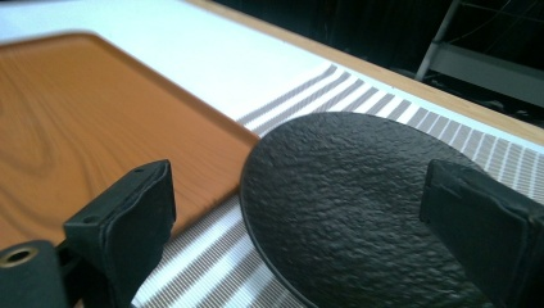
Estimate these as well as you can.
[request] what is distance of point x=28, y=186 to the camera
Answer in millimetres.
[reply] 208
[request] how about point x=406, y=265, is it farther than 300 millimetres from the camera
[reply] No
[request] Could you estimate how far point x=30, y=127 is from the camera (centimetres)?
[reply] 26
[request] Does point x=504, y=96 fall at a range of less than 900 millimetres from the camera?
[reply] No
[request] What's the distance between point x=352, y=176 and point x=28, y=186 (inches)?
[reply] 10
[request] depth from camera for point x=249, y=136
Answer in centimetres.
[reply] 26
